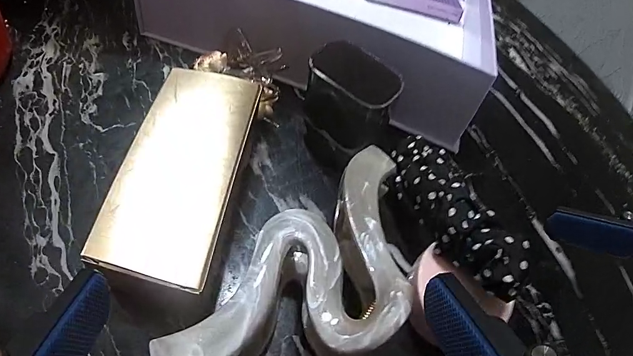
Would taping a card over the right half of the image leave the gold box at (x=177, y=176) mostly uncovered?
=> yes
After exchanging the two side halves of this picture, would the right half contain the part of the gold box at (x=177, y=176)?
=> yes
